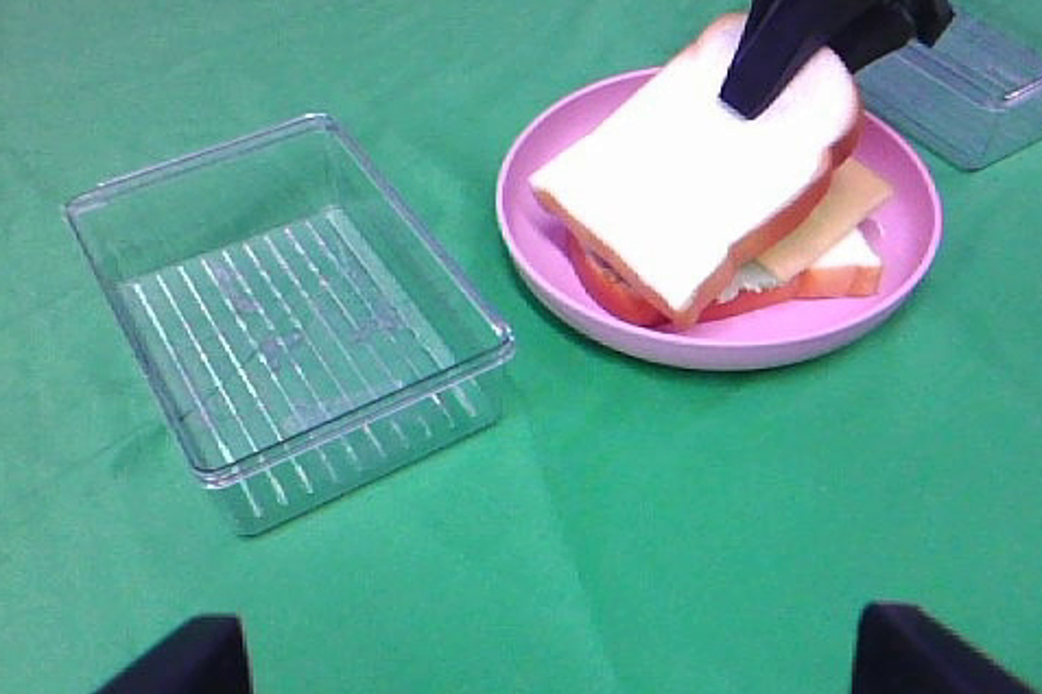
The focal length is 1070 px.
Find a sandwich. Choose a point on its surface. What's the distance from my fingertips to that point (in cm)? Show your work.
Where the fingertips would meet: at (545, 685), depth ≈ 12.1 cm
Sandwich: at (704, 214), depth ≈ 46.7 cm
Ahead = object depth - fingertip depth = 46.7 - 12.1 = 34.6 cm
Right of the fingertips ≈ 6.9 cm
Down from the fingertips ≈ -11.3 cm
Straight-line distance = sqrt(ahead^2 + right^2 + down^2) = sqrt(34.6^2 + 6.9^2 + (-11.3)^2) = 37.0 cm
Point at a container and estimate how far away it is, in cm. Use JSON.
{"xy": [320, 350], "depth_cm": 49.4}
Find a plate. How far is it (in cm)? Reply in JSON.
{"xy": [796, 330], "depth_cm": 48.9}
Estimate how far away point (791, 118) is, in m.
0.464
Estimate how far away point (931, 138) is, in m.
0.587
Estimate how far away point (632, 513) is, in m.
0.432
